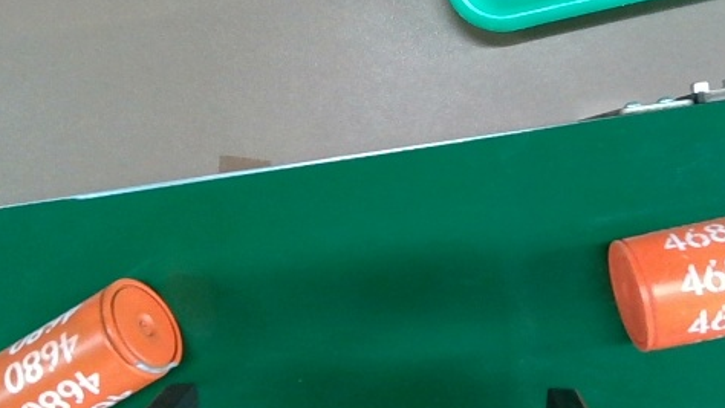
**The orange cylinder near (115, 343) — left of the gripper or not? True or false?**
true

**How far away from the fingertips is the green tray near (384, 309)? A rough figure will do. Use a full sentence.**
Right now, the green tray near (384, 309) is 99 mm from the gripper tips.

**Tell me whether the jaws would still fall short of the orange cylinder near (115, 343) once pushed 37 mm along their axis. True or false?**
true

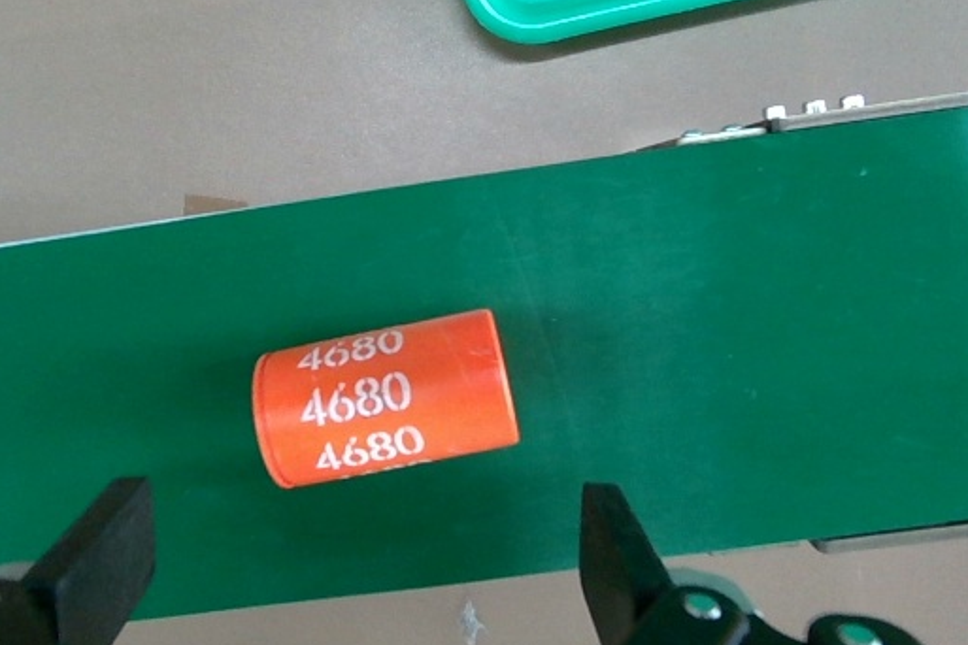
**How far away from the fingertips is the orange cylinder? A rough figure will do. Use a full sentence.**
Right now, the orange cylinder is 35 mm from the gripper tips.

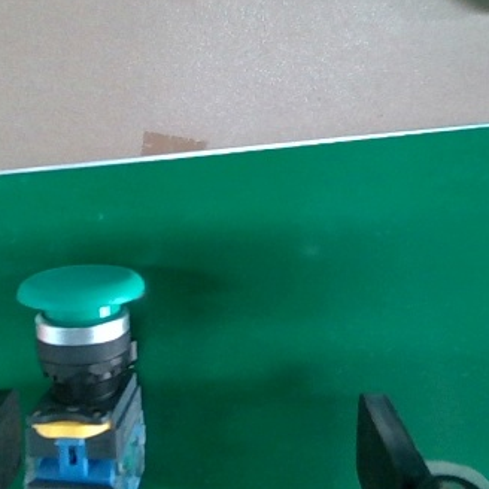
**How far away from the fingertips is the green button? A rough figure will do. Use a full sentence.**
Right now, the green button is 46 mm from the gripper tips.

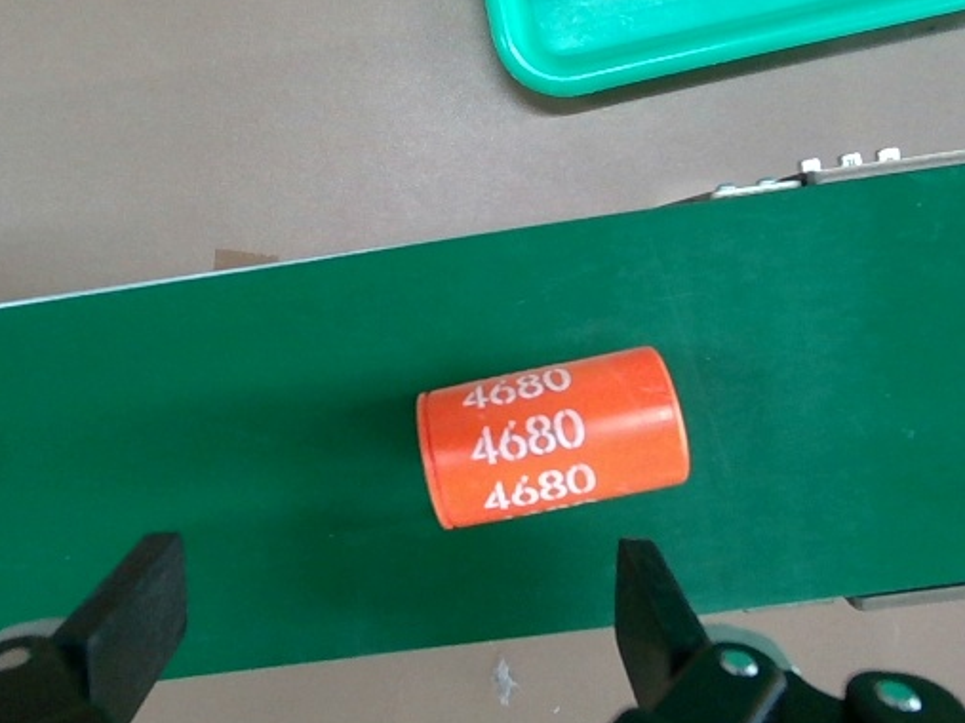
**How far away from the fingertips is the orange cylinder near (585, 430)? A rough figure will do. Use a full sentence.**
Right now, the orange cylinder near (585, 430) is 61 mm from the gripper tips.

